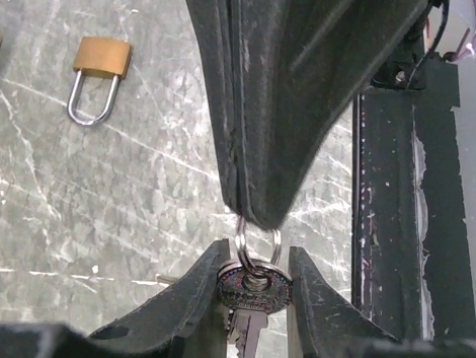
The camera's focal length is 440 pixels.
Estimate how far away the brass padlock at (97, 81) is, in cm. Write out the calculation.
True span ≈ 5.1 cm
Edge pixels: (76, 76), (118, 87)
Span in the image = √((118 − 76)² + (87 − 76)²) = 43 px
Distance from the camera = focal length × true span ÷ span in the image = 440 × 5.1 ÷ 43 = 52.2 cm
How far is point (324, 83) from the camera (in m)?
0.11
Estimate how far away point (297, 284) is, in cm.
10.5
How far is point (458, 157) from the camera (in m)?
0.51
